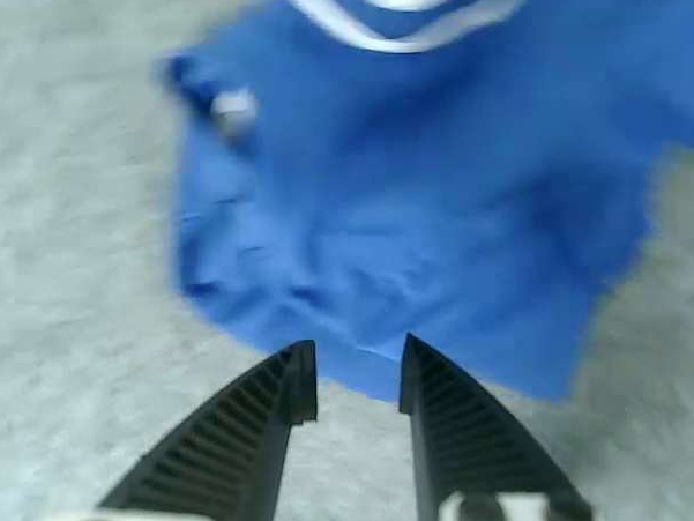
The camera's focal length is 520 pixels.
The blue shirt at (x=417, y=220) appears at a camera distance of 22.4cm.
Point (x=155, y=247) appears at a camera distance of 23.7cm.
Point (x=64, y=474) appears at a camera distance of 26.5cm.
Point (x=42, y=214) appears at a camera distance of 23.9cm.
